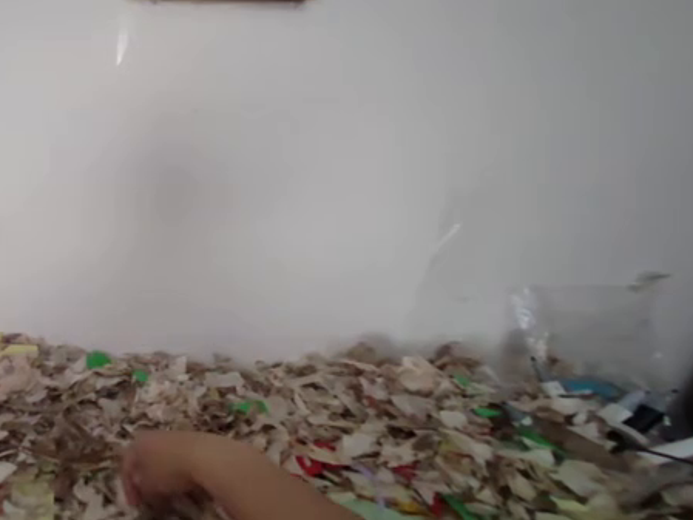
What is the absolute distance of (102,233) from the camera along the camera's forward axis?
18.85 inches

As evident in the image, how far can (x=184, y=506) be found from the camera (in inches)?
14.10

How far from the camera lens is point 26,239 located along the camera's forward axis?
0.441 m

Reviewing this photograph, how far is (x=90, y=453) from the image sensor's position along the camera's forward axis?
418 mm

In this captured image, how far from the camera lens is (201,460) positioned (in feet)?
0.987
